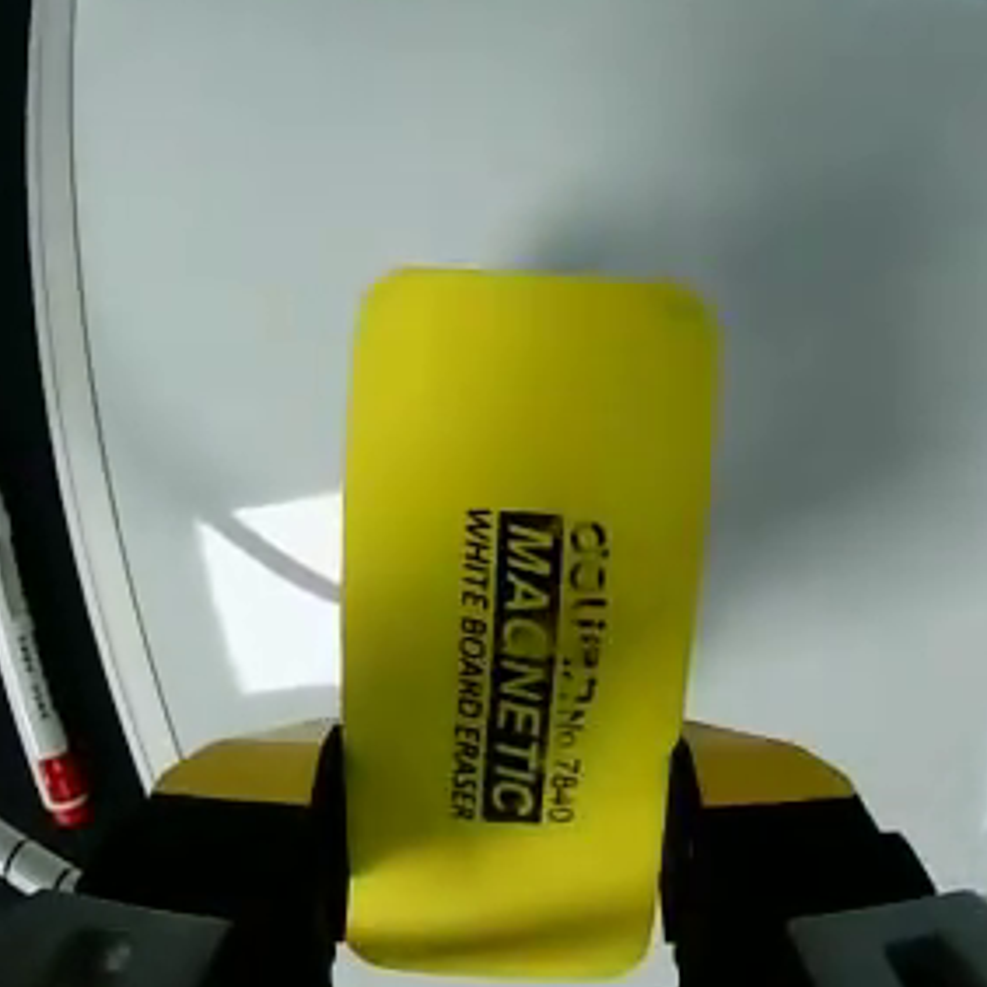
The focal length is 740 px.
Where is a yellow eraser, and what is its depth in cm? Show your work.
Location: (530, 421)
Edges: (344, 615), (690, 635)
Size in pixels = sqrt((690 - 344)^2 + (635 - 615)^2) = 347 px
True size: about 4.3 cm
Depth = focal length * true size / size in pixels = 740 * 4.3 / 347 = 9.2 cm
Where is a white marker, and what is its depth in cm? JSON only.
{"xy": [40, 726], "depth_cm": 18.2}
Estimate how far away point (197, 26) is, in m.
0.175
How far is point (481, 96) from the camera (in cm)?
17.3
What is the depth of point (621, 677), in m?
0.087
